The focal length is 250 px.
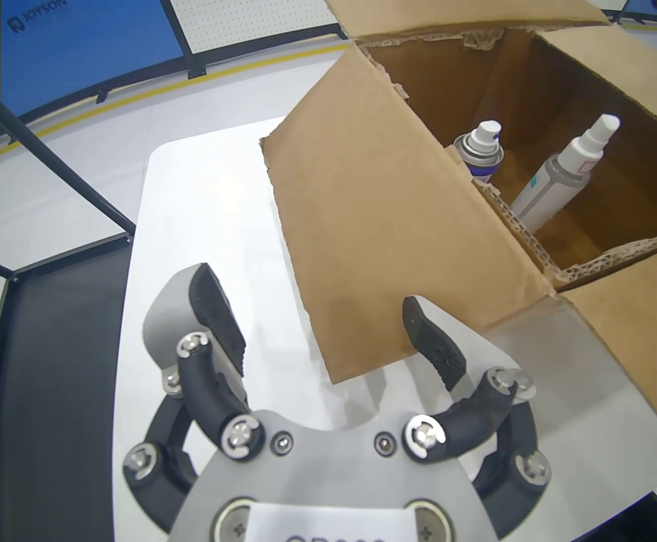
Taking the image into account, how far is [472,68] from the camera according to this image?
230 mm

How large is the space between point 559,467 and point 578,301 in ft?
0.664

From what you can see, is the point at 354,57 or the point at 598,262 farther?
the point at 354,57

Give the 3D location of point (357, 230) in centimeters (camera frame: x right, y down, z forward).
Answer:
(1.5, -2.6, 15.6)

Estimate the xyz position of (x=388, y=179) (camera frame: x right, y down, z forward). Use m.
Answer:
(0.033, -0.055, 0.147)

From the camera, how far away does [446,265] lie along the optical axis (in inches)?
4.72

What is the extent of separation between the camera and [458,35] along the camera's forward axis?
0.669ft

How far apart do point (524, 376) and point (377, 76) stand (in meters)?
0.193

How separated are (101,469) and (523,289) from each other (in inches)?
24.46

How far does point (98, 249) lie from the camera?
558mm

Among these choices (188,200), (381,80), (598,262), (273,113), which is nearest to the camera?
(598,262)

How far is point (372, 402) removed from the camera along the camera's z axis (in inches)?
8.57

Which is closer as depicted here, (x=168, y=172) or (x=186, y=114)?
(x=168, y=172)

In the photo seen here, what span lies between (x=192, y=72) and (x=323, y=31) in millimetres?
1042

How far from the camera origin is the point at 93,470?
1.180ft

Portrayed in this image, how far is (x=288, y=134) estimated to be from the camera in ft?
0.753

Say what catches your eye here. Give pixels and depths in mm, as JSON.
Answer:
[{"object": "white tag", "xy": [328, 523], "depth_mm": 46}, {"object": "blue label", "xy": [482, 171], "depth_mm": 204}, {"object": "pale label", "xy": [534, 182], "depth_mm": 219}]

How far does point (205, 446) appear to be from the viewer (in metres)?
0.204
